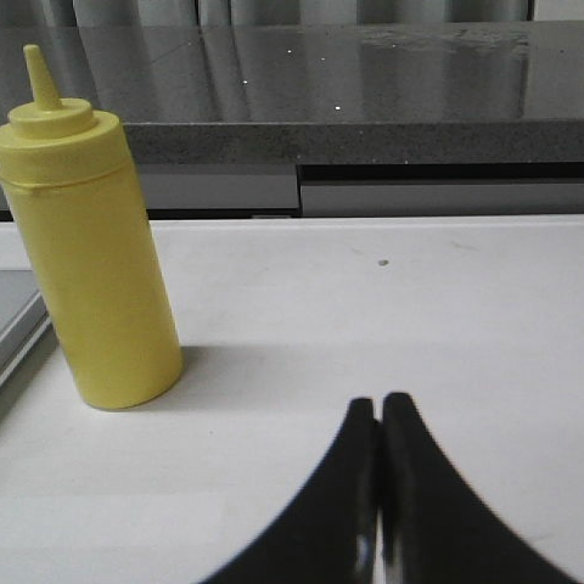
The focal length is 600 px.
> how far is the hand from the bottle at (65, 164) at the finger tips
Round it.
Around 24 centimetres to the bottle.
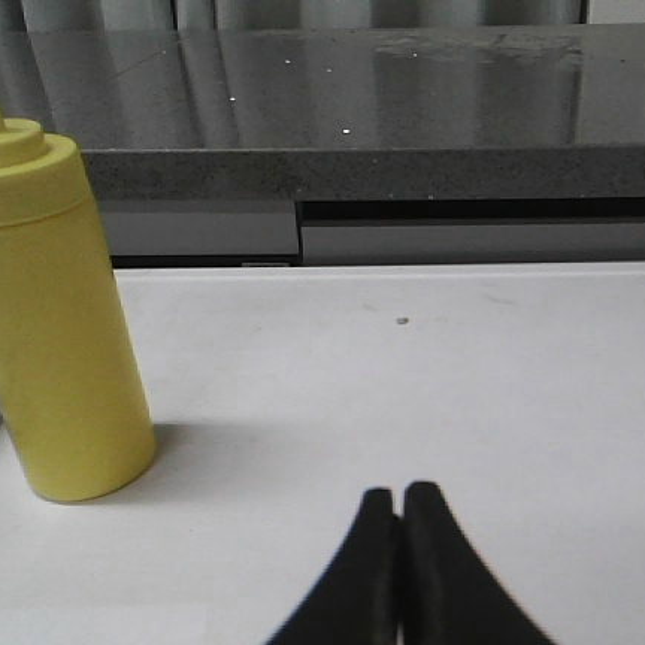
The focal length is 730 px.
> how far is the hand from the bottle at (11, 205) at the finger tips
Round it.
Around 24 centimetres to the bottle.
